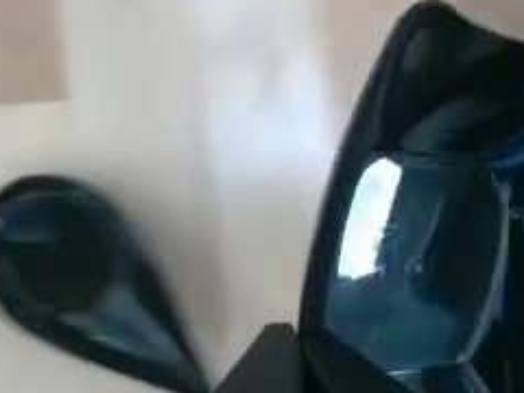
The estimated width of the glossy black teardrop-shaped plate at (66, 265) is 4.2 cm.
The longest side of the glossy black teardrop-shaped plate at (66, 265) is approximately 7.6 cm.
Measured from the camera, the glossy black teardrop-shaped plate at (66, 265) is 22.7 cm away.
